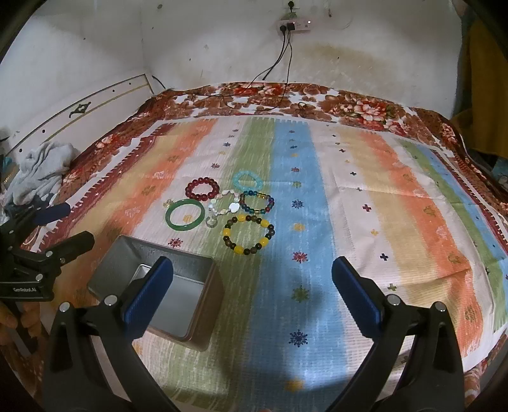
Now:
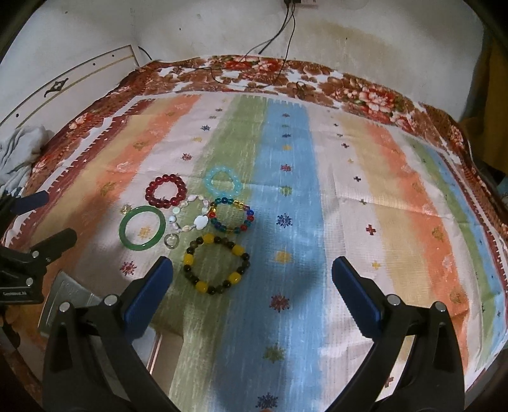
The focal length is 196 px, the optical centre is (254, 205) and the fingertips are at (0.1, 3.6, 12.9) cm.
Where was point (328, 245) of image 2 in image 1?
[333, 219]
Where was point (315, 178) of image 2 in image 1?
[319, 175]
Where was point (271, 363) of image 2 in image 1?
[298, 303]
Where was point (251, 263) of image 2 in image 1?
[275, 232]
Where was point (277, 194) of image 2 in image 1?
[290, 187]
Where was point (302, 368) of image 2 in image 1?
[324, 308]
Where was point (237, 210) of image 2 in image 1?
[261, 199]
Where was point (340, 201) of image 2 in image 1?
[340, 189]
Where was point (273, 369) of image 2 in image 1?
[300, 308]
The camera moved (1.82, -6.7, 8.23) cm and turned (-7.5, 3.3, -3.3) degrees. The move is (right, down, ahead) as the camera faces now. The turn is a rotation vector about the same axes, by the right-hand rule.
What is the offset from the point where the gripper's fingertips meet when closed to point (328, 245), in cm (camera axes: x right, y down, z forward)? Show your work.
Same point in image 1: (333, 219)
Lens distortion: small
With the camera's turn undone = (333, 219) rotated by (7.5, -3.3, 3.3) degrees = (320, 197)
Shift in y = 197 - 245 = -48 px
Pixels from centre = 197 - 205 = -8 px
Depth = (focal length * move down - pixels from centre * move ahead) / shift = (196 * (-6.7) - (-8) * 8.23) / (-48) = (-1313.2 - (-65.84)) / (-48) = -1247.36 / (-48) = 26.0 cm
Right of the camera: about 10.7 cm
Down from the camera: about 5.7 cm
Offset = (right, down, depth) - fingertips = (10.7, 5.7, 26.0) - (0.1, 3.6, 12.9) = (10.6, 2.1, 13.1) cm
Between the fingers? no
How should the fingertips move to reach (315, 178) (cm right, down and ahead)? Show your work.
Same point in image 1: (319, 175)
Lens distortion: small
With the camera's turn undone = (319, 175) rotated by (7.5, -3.3, 3.3) degrees = (311, 152)
Shift in y = 152 - 178 = -26 px
Pixels from centre = 152 - 205 = -53 px
Depth = (focal length * move down - pixels from centre * move ahead) / shift = (196 * (-6.7) - (-53) * 8.23) / (-26) = (-1313.2 - (-436.19)) / (-26) = -877.01 / (-26) = 33.7 cm
Right of the camera: about 11.1 cm
Down from the camera: about -4.7 cm
Offset = (right, down, depth) - fingertips = (11.1, -4.7, 33.7) - (0.1, 3.6, 12.9) = (11.0, -8.3, 20.8) cm
Between the fingers? no
